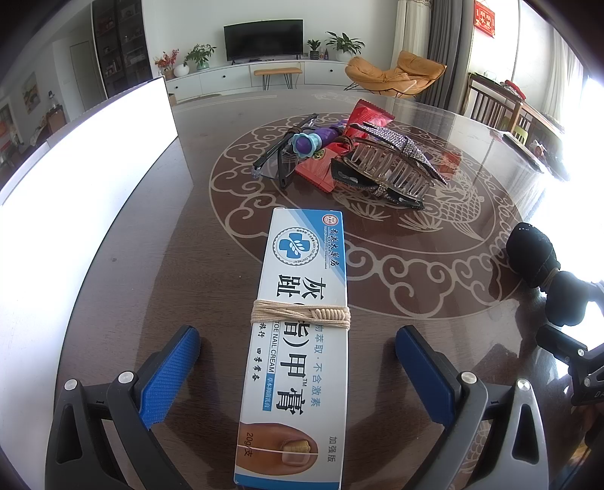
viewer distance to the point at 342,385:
8.1 centimetres
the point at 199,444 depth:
8.1 centimetres
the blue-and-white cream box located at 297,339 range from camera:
9.3 centimetres
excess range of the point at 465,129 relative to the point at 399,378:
24.9 centimetres
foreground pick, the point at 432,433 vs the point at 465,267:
The point at 432,433
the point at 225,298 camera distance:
13.0 centimetres
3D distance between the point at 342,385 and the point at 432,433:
6.6 centimetres
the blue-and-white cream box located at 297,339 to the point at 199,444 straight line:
7.7 centimetres
